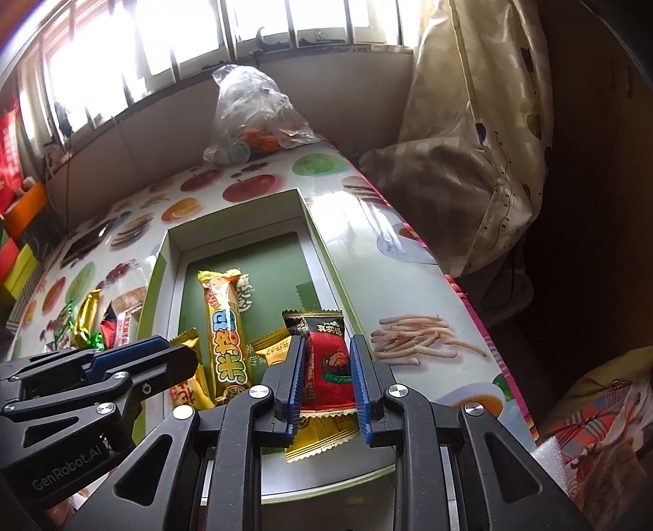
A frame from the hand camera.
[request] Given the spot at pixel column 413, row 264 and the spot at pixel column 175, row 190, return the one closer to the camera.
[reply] The spot at pixel column 413, row 264.
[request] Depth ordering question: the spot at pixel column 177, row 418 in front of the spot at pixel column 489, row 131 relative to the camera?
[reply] Yes.
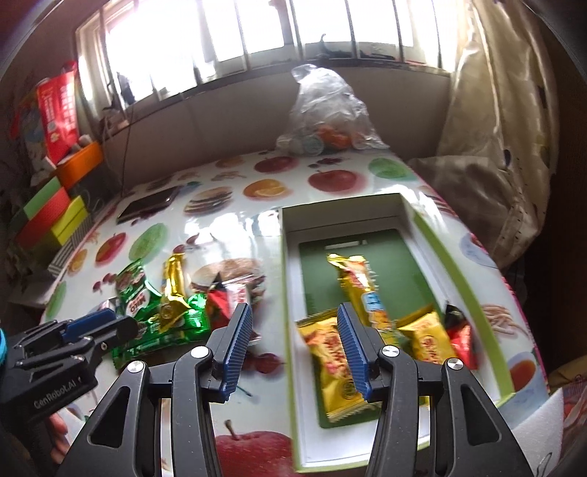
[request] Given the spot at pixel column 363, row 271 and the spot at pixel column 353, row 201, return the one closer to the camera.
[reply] The spot at pixel column 363, row 271.
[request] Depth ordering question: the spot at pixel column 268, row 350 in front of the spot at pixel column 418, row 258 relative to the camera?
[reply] Yes.
